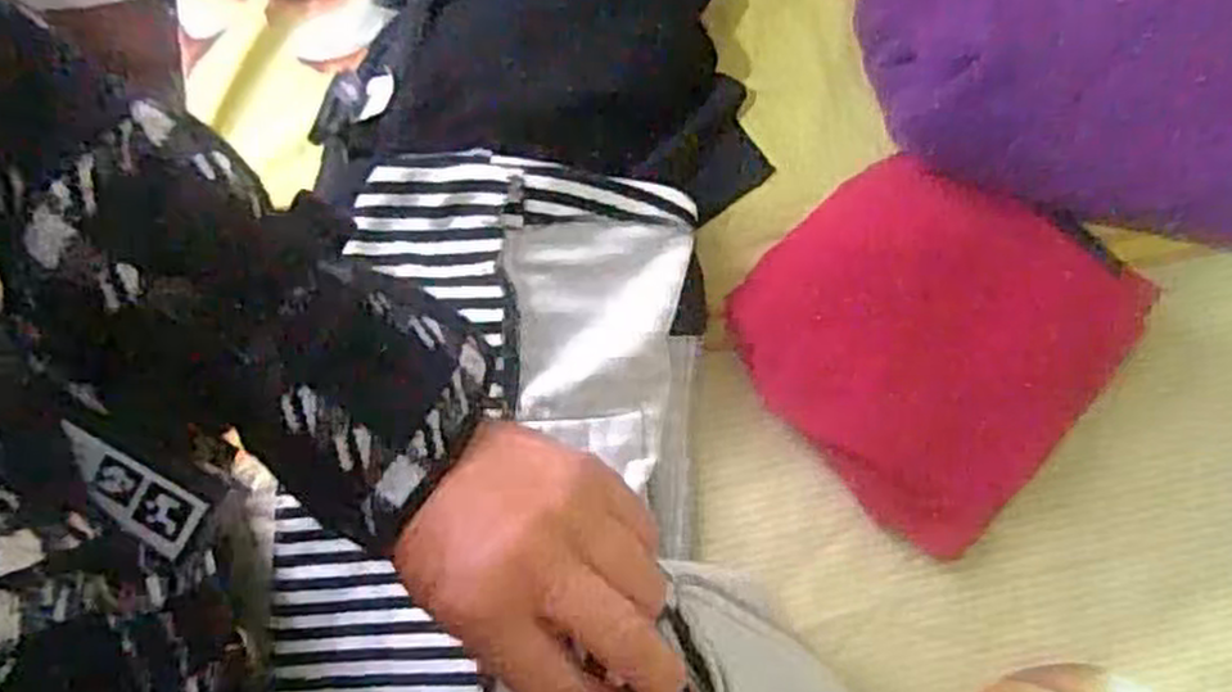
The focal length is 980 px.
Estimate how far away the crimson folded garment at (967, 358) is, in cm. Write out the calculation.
Endpoints: (1083, 232), (859, 504)
Real span ≈ 20.0 cm
Span in pixels = √((1083 - 859)² + (504 - 232)²) = 352 px
Depth = focal length × real span / span in pixels = 980 × 20.0 / 352 = 55.7 cm
